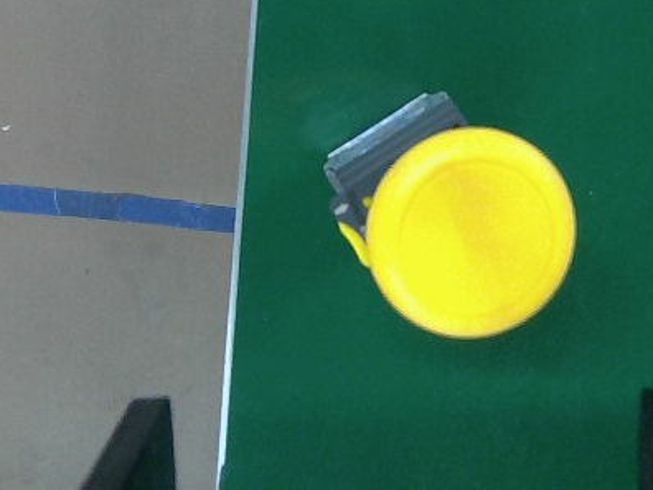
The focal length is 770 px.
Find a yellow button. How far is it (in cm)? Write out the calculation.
Pixel: (470, 220)
Edges: (470, 127), (470, 337)
Size in pixels = 337 − 127 = 210 px
True size ≈ 4.3 cm
Distance from the camera = focal length × true size / size in pixels = 770 × 4.3 / 210 = 15.8 cm
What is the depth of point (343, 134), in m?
0.208
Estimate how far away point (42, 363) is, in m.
0.291
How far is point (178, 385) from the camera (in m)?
0.293
